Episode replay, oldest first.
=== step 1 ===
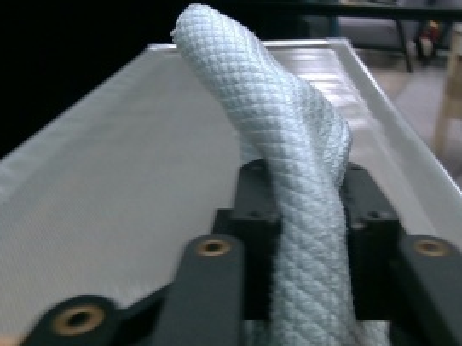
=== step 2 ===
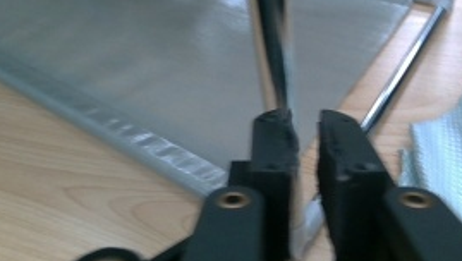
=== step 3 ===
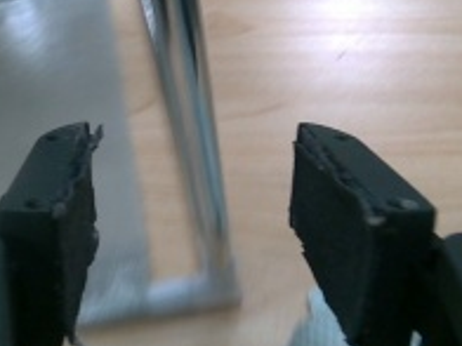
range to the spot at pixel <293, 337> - 0.17 m
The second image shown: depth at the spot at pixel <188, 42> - 0.32 m
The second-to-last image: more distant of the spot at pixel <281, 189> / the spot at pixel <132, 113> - the spot at pixel <132, 113>
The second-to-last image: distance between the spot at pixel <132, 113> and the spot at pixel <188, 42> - 0.09 m
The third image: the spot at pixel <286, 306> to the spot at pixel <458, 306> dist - 0.13 m
